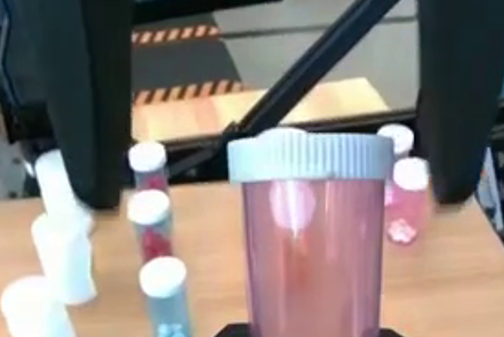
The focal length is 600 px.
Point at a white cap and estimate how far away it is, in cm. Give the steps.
Position in the image: (164, 271)
Opposite edges: (140, 277), (186, 277)
Span in the image = 186 − 140 = 46 px
Actual span ≈ 2.6 cm
Distance = focal length × actual span / span in the image = 600 × 2.6 / 46 = 33.9 cm
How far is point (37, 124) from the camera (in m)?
0.475
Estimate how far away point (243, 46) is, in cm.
266.6
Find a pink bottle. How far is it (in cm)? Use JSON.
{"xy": [311, 177], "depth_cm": 8.7}
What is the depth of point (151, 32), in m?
2.737
